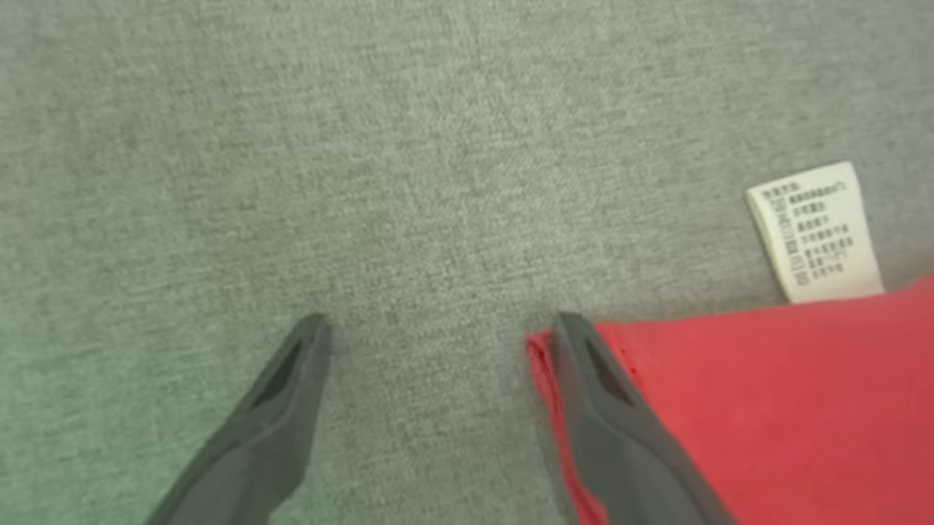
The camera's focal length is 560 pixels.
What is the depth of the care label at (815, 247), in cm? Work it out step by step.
Physical size: about 2.9 cm
Opposite edges: (798, 172), (828, 298)
Size in the image = sqrt((828 - 798)^2 + (298 - 172)^2) = 130 px
Depth = focal length * physical size / size in the image = 560 * 2.9 / 130 = 12.5 cm
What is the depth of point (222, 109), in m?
0.099
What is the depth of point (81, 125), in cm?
9.4
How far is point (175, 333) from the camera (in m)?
0.095
